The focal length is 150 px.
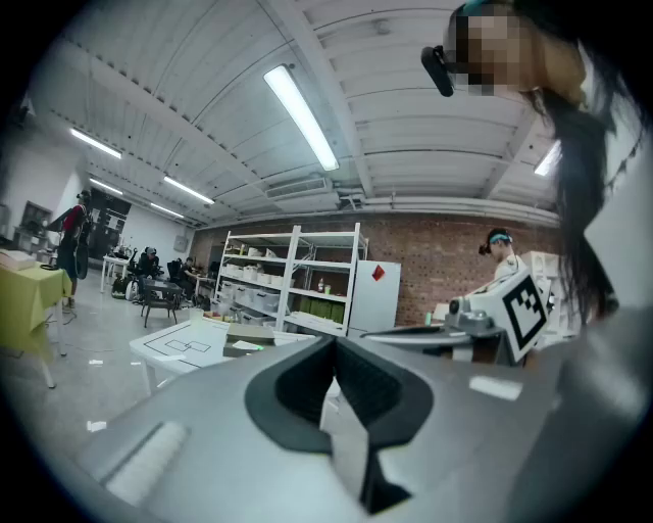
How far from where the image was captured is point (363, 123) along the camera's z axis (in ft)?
4.59

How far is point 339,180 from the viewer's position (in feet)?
8.23

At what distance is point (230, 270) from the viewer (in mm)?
2886

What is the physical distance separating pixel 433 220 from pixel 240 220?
474.7cm

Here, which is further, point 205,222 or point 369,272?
point 205,222

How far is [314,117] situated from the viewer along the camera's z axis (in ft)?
3.56

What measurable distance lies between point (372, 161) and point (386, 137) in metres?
0.44

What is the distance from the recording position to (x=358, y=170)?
1.94m

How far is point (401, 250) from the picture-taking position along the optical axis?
92.24 inches

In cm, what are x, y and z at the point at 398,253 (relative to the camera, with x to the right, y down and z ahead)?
(112.1, -11.4, 235.4)

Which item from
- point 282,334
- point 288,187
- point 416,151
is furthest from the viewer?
point 288,187

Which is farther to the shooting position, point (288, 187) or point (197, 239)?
point (197, 239)

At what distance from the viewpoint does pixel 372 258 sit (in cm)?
249.7

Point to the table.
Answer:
[179, 345]

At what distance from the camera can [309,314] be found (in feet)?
7.34

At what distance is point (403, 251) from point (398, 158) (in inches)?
54.86

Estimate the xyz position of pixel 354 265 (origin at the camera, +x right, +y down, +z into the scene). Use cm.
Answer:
(32.2, 5.2, 189.6)

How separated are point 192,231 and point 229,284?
4.52 meters
